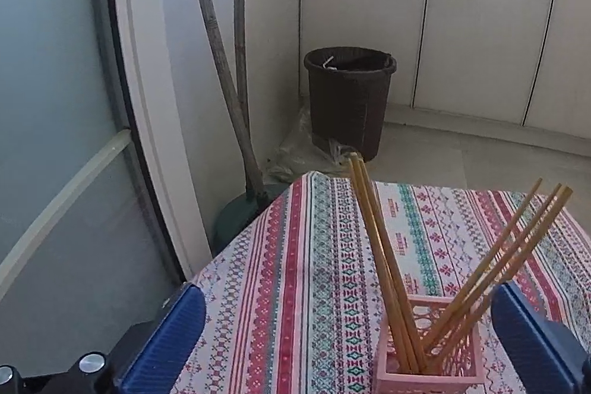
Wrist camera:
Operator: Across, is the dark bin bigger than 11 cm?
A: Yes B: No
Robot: A
